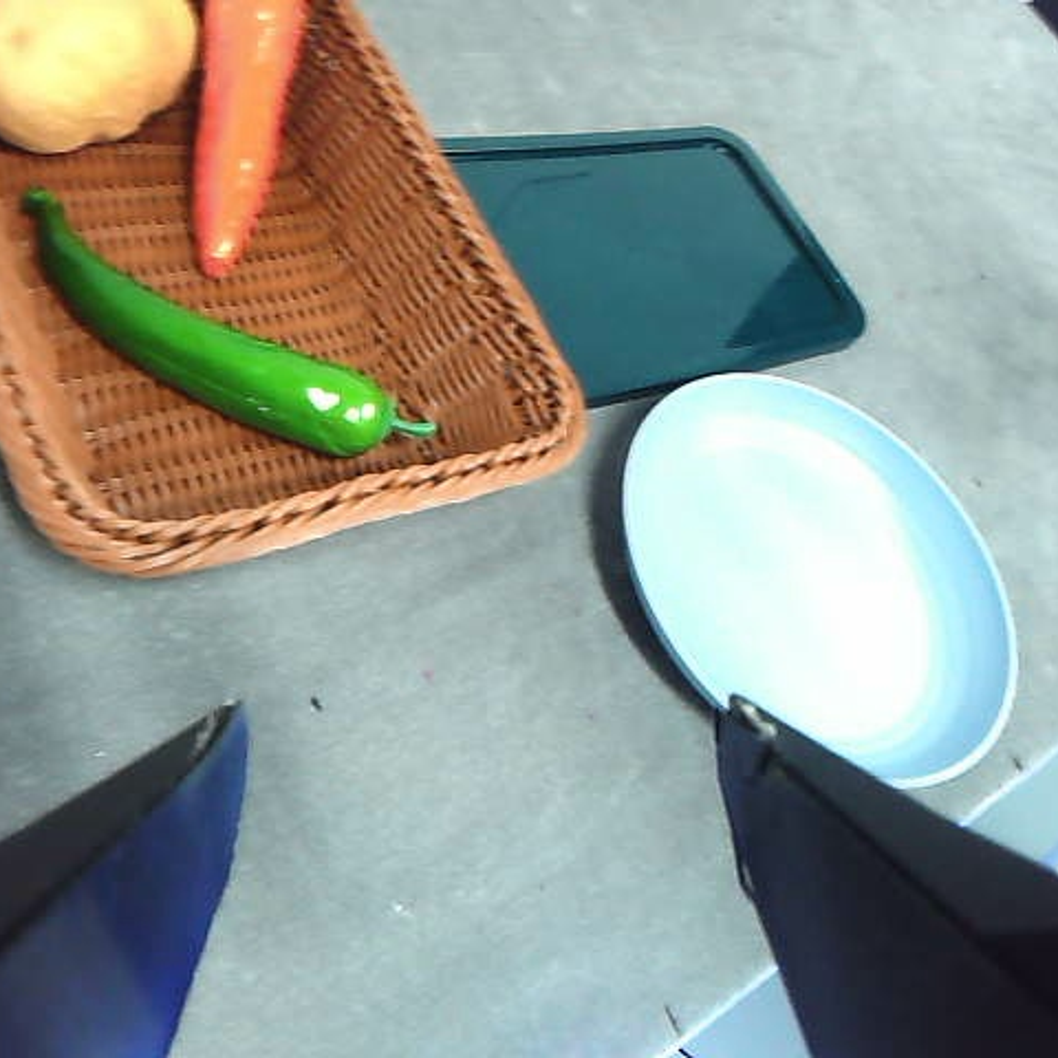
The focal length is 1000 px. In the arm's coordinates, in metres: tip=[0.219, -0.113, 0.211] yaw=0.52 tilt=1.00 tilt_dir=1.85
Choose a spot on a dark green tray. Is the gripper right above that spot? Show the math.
Dark green tray: at (646, 252)
Spot straight below the gripper: (253, 997)
Gap right in the picture ≈ 0.161 m
Gap up in the picture ≈ 0.371 m
Picture right, in the arm's axes = (cos(yaw), sin(yaw)) = (cos(0.52), sin(0.52)) = (0.868, 0.497)
Picture up, in the arm's axes = (-sin(yaw), cos(yaw)) = (-0.497, 0.868)
Move = gap right × picture right + gap up × picture up = 0.161 × (0.868, 0.497) + 0.371 × (-0.497, 0.868) = (-0.045, 0.402) m
New position = tip + move = (0.219, -0.113) + (-0.045, 0.402) = (0.174, 0.289) m
Length of the move = √((-0.045)² + 0.402²) = 0.405 m
Lined up (within 0.02 m)? 0.405 ≥ 0.02, so no
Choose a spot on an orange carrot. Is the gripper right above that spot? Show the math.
Orange carrot: at (243, 113)
Spot straight below the gripper: (253, 997)
Gap right in the picture ≈ -0.053 m
Gap up in the picture ≈ 0.310 m
Picture right, in the arm's axes = (cos(yaw), sin(yaw)) = (cos(0.52), sin(0.52)) = (0.868, 0.497)
Picture up, in the arm's axes = (-sin(yaw), cos(yaw)) = (-0.497, 0.868)
Move = gap right × picture right + gap up × picture up = -0.053 × (0.868, 0.497) + 0.310 × (-0.497, 0.868) = (-0.200, 0.243) m
New position = tip + move = (0.219, -0.113) + (-0.200, 0.243) = (0.019, 0.130) m
Length of the move = √((-0.200)² + 0.243²) = 0.315 m
Lined up (within 0.02 m)? 0.315 ≥ 0.02, so no
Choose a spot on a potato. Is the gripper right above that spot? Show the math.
Potato: at (76, 58)
Spot straight below the gripper: (253, 997)
Gap right in the picture ≈ -0.113 m
Gap up in the picture ≈ 0.298 m
Picture right, in the arm's axes = (cos(yaw), sin(yaw)) = (cos(0.52), sin(0.52)) = (0.868, 0.497)
Picture up, in the arm's axes = (-sin(yaw), cos(yaw)) = (-0.497, 0.868)
Move = gap right × picture right + gap up × picture up = -0.113 × (0.868, 0.497) + 0.298 × (-0.497, 0.868) = (-0.246, 0.203) m
New position = tip + move = (0.219, -0.113) + (-0.246, 0.203) = (-0.027, 0.090) m
Length of the move = √((-0.246)² + 0.203²) = 0.319 m
Lined up (within 0.02 m)? 0.319 ≥ 0.02, so no
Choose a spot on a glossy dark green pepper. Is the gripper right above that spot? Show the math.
Glossy dark green pepper: at (208, 344)
Spot straight below the gripper: (253, 997)
Gap right in the picture ≈ -0.048 m
Gap up in the picture ≈ 0.198 m
Picture right, in the arm's axes = (cos(yaw), sin(yaw)) = (cos(0.52), sin(0.52)) = (0.868, 0.497)
Picture up, in the arm's axes = (-sin(yaw), cos(yaw)) = (-0.497, 0.868)
Move = gap right × picture right + gap up × picture up = -0.048 × (0.868, 0.497) + 0.198 × (-0.497, 0.868) = (-0.140, 0.148) m
New position = tip + move = (0.219, -0.113) + (-0.140, 0.148) = (0.079, 0.035) m
Length of the move = √((-0.140)² + 0.148²) = 0.204 m
Lined up (within 0.02 m)? 0.204 ≥ 0.02, so no
